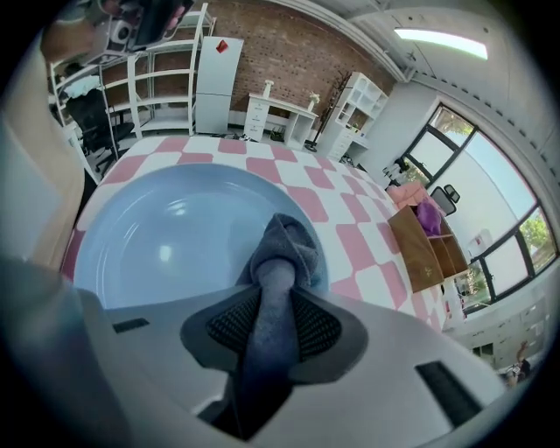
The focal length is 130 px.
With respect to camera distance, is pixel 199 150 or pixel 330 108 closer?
pixel 199 150

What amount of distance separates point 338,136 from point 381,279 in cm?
300.6

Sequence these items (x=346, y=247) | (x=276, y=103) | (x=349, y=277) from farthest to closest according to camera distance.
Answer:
(x=276, y=103)
(x=346, y=247)
(x=349, y=277)

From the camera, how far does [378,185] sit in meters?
0.45

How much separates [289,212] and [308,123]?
9.077 ft

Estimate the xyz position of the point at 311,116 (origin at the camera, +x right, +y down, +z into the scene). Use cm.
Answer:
(61.4, -187.9, 199.0)

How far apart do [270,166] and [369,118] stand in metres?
3.90

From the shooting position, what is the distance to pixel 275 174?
0.26 m

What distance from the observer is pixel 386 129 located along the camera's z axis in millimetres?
2260

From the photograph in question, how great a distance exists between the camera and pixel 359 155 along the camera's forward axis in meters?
2.85

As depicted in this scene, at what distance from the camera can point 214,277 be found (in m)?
0.12

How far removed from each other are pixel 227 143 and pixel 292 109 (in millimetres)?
2332

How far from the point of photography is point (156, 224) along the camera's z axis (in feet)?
0.40

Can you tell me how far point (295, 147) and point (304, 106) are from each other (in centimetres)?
95.8

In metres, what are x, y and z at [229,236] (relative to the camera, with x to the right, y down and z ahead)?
(-0.058, 0.020, 0.150)

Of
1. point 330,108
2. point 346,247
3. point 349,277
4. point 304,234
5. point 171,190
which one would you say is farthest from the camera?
point 330,108

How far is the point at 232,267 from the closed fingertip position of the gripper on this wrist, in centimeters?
4.8

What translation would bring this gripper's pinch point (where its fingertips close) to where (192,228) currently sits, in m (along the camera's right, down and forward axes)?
(-0.094, -0.043, 0.033)

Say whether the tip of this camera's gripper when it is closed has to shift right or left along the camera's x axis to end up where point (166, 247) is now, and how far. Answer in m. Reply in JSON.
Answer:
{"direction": "left", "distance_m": 0.115}

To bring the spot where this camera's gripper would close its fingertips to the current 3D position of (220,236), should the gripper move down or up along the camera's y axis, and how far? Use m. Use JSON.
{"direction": "up", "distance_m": 0.033}

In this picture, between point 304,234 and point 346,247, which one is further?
point 346,247

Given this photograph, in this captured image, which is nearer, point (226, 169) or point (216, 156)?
point (226, 169)

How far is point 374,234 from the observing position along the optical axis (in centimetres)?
24.8

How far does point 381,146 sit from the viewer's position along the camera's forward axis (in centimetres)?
249.0

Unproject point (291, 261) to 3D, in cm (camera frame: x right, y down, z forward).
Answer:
(1.0, 3.2, 9.8)

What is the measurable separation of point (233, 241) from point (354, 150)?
12.832ft

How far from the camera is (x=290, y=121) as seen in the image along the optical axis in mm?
2260
